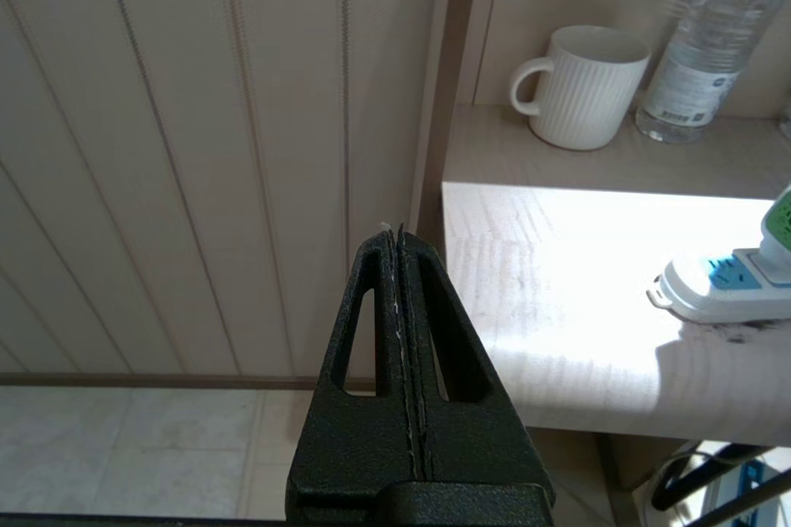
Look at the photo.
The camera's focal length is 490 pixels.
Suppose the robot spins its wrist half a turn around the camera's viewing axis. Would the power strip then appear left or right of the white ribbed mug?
left
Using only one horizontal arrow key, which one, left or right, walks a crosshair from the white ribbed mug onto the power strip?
right
